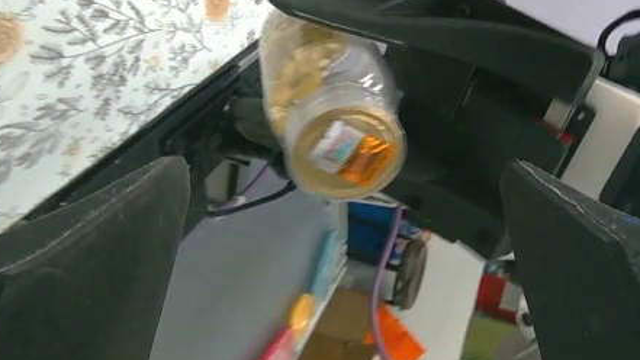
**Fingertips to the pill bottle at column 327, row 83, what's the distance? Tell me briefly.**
Approximately 5.2 centimetres.

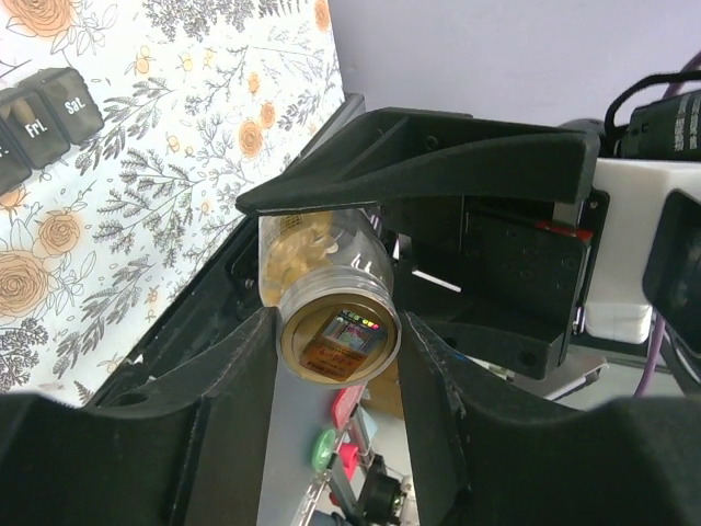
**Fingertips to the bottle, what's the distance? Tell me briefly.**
Approximately 2.2 centimetres.

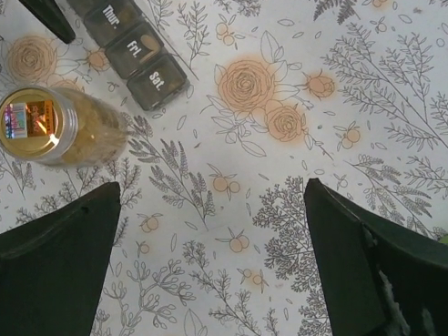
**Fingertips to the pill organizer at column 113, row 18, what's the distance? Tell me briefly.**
Approximately 16.9 centimetres.

